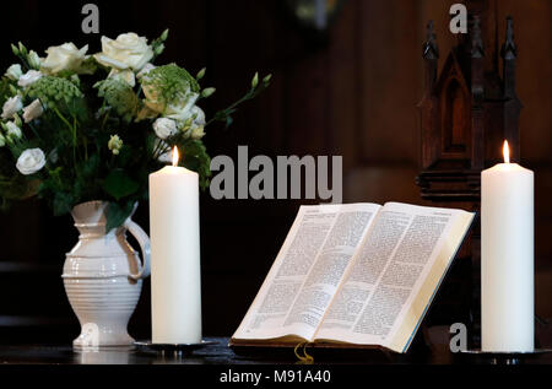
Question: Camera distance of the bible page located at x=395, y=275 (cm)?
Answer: 230.7 centimeters

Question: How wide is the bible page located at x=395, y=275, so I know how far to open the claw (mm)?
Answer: 125 millimeters

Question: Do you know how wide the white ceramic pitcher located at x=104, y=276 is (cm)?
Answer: 14.4 centimeters

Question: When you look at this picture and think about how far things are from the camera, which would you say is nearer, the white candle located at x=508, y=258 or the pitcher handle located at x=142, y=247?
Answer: The white candle

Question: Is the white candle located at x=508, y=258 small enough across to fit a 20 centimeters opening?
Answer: Yep

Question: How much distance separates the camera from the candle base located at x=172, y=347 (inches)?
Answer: 91.4 inches

